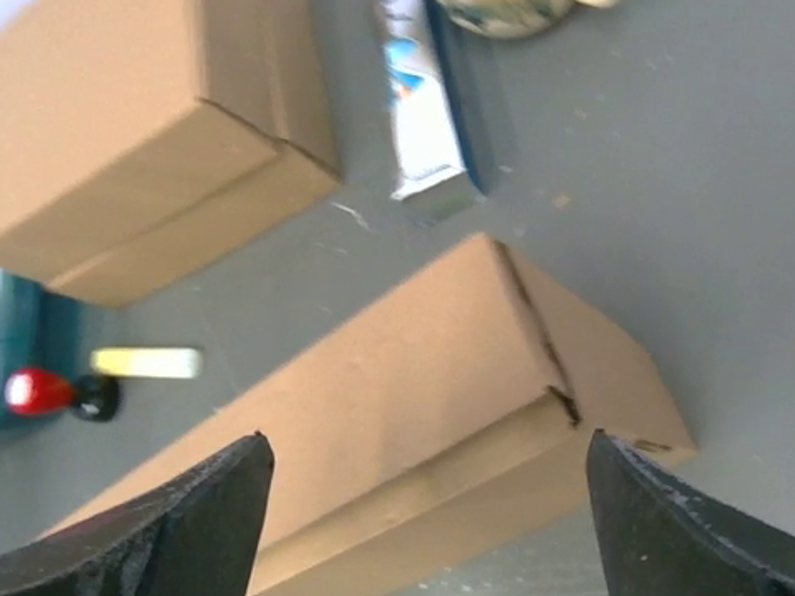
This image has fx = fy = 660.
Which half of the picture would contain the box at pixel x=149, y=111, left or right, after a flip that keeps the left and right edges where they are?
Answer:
Left
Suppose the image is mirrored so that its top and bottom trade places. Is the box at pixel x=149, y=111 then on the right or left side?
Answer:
Left
